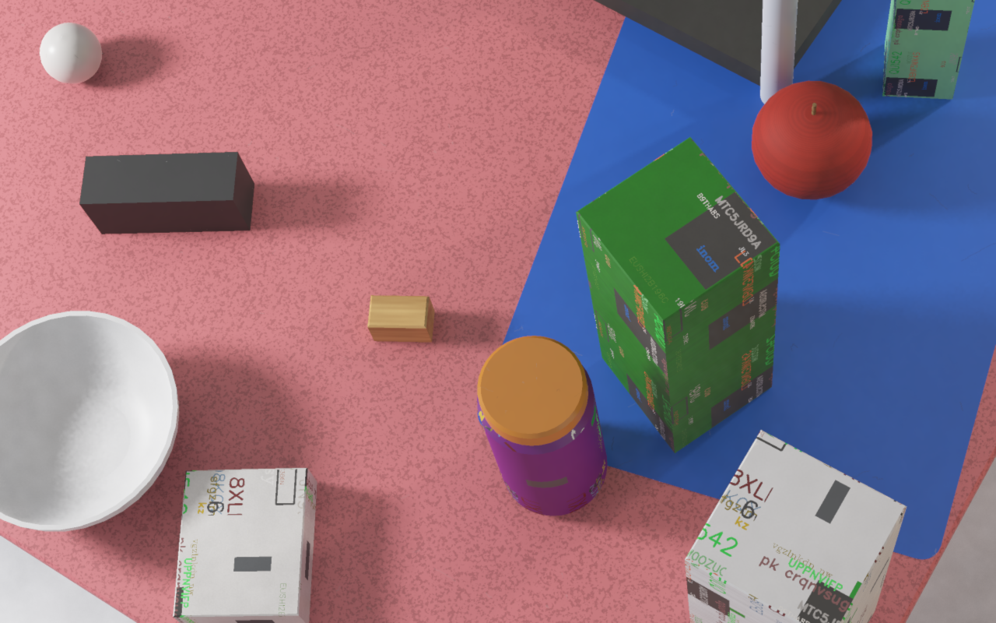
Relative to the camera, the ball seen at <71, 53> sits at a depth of 116.0 centimetres.
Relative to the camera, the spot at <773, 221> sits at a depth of 109.3 centimetres.
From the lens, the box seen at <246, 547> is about 102.3 centimetres away.
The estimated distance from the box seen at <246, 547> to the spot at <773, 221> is 37.1 centimetres.
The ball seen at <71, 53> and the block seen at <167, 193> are 13.3 centimetres apart.
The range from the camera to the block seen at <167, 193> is 110.2 centimetres.
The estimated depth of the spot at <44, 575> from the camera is 181.1 centimetres.
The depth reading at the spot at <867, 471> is 102.5 centimetres.
